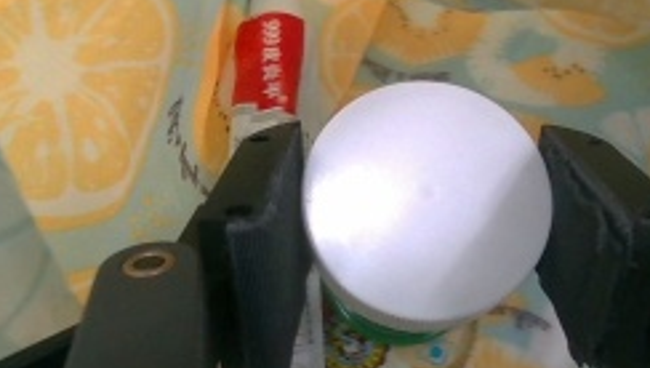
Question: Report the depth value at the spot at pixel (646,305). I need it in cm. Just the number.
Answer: 7.6

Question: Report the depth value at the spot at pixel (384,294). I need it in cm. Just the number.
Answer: 9.3

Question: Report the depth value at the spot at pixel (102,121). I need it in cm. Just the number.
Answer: 19.2

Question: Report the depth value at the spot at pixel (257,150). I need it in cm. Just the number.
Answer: 10.2

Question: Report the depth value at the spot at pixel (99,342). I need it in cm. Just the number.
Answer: 6.5

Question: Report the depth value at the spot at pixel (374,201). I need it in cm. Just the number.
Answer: 9.7

